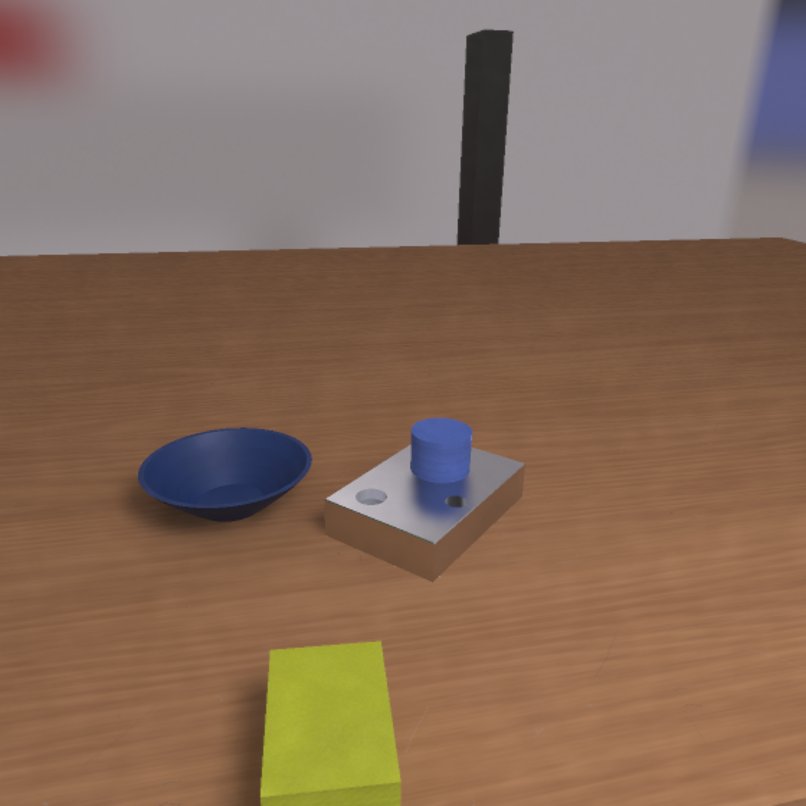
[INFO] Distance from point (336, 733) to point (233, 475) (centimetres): 22
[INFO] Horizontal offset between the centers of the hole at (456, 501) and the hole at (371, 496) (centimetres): 5
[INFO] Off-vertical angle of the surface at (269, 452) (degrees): 46
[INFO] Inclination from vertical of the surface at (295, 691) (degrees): 90
